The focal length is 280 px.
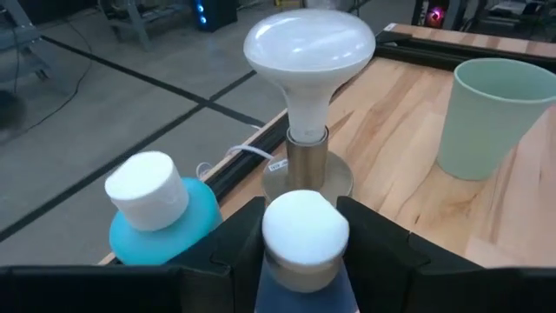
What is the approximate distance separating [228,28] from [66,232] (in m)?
2.73

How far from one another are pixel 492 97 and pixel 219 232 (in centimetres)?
25.8

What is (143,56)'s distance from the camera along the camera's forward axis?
2.86 meters

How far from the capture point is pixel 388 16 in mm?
2929

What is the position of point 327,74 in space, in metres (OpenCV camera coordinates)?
(0.030, -0.053, 0.176)

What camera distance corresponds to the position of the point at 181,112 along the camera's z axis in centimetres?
204.7

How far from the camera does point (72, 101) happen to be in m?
2.31

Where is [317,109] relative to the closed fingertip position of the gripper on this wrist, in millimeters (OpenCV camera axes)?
(20, -59, 114)

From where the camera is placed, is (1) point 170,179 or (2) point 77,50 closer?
(1) point 170,179

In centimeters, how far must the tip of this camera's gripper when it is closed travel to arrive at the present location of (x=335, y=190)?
18.5

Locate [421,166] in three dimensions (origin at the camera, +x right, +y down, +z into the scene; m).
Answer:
(0.165, 0.008, 0.325)

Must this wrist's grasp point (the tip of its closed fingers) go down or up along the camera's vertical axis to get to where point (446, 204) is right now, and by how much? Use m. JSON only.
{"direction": "down", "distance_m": 0.027}

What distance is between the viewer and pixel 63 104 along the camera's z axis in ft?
7.49

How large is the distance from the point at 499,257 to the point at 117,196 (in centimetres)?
29.3

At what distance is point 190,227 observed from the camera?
0.12 meters

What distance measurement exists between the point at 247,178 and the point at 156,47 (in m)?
3.23

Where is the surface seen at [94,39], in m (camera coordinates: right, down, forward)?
(-2.254, -1.454, 3.385)

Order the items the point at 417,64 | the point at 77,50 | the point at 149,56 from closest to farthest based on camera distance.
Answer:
the point at 417,64, the point at 149,56, the point at 77,50

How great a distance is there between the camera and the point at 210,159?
64.78 inches

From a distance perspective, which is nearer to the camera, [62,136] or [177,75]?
[62,136]

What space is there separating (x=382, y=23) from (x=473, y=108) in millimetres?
3001

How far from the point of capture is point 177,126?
1.92 meters

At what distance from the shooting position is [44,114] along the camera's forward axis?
86.14 inches

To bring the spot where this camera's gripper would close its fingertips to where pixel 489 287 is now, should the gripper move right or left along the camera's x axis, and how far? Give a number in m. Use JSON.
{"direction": "right", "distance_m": 0.020}

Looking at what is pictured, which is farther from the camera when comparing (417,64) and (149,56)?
(149,56)

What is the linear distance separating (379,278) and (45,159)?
2.29m

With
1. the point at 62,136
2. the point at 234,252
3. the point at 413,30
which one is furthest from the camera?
the point at 62,136
